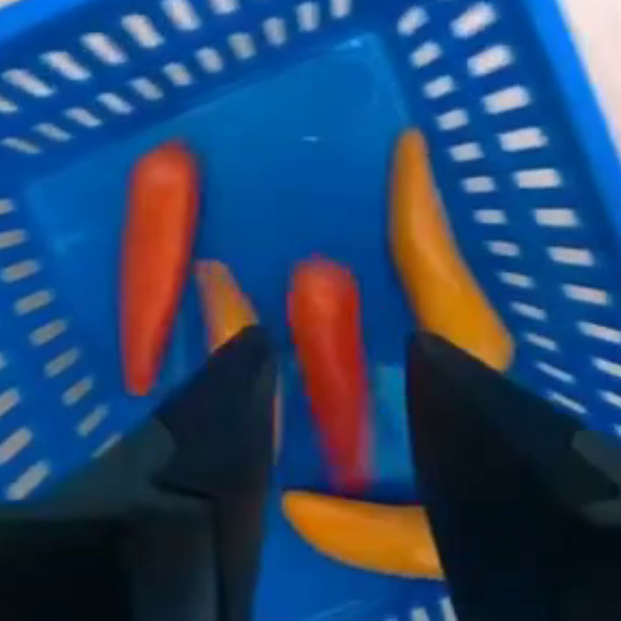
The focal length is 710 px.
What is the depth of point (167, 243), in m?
0.143
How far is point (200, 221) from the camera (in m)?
0.153
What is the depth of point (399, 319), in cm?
15.3
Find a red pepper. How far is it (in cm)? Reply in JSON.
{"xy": [329, 362], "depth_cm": 13.7}
